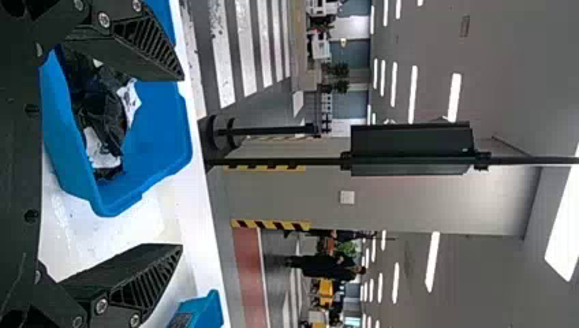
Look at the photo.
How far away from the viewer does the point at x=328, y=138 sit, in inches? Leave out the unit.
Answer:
135.2
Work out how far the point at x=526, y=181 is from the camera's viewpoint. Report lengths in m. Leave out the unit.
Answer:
2.416
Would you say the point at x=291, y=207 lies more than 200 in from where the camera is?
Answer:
Nope
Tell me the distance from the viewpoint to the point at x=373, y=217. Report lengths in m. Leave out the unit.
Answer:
2.738
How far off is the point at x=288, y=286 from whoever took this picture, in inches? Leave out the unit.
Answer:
241.7
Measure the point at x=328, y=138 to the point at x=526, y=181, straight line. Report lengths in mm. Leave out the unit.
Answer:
1868
